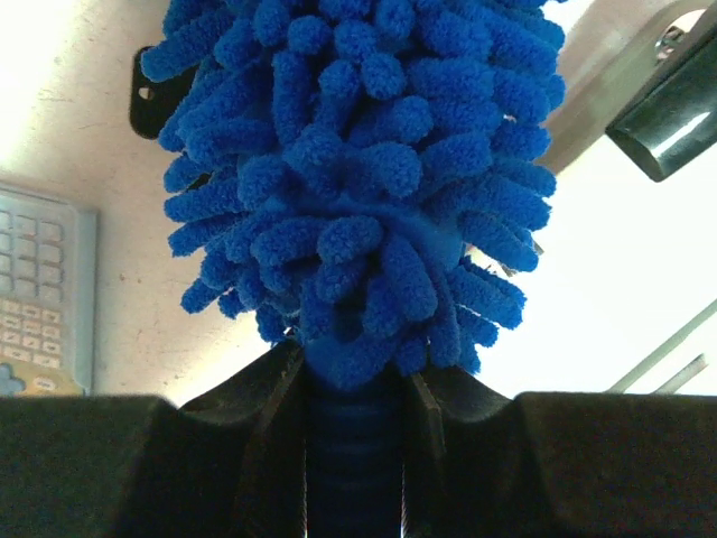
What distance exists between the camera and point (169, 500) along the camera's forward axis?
0.129 feet

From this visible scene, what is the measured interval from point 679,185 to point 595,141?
4.0cm

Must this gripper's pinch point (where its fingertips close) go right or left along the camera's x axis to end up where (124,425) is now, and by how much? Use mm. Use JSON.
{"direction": "left", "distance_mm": 16}

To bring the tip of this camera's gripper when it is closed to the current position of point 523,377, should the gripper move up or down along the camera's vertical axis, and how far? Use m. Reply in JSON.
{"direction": "down", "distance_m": 0.035}

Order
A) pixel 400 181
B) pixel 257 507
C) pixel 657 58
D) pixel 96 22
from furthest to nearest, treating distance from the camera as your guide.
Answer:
pixel 96 22
pixel 657 58
pixel 400 181
pixel 257 507

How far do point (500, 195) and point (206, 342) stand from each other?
181mm

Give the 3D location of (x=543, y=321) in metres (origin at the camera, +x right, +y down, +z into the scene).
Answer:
(0.087, 0.025, 0.206)

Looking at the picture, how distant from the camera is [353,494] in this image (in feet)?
0.33

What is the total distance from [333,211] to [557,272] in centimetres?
14.1

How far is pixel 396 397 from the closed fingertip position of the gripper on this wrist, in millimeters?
49

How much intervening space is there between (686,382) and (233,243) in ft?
0.72

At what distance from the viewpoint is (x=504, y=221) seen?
0.11 m

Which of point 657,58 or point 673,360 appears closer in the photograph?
point 657,58

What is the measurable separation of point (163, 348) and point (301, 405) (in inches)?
6.46

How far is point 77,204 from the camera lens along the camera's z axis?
20.9 cm

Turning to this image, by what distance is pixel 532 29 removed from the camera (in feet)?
0.33

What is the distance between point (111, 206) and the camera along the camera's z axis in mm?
215

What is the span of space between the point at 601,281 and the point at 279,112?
0.17 metres

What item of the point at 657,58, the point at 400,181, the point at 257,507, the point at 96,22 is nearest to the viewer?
the point at 257,507

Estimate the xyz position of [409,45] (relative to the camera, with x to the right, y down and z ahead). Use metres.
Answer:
(0.011, -0.047, 0.092)

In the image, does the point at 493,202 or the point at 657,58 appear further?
the point at 657,58

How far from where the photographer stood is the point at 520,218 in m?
0.10

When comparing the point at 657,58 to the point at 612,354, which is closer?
the point at 657,58

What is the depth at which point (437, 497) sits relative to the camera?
0.210ft

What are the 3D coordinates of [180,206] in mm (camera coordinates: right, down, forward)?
(-46, -16, 114)

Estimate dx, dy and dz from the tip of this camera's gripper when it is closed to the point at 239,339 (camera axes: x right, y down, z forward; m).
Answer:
(-0.060, 0.018, 0.077)

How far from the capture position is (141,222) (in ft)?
0.71
